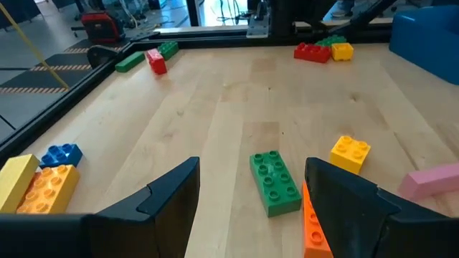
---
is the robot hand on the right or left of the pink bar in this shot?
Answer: Left
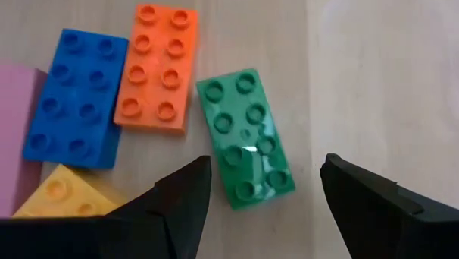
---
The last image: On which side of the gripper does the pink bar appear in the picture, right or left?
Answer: Left
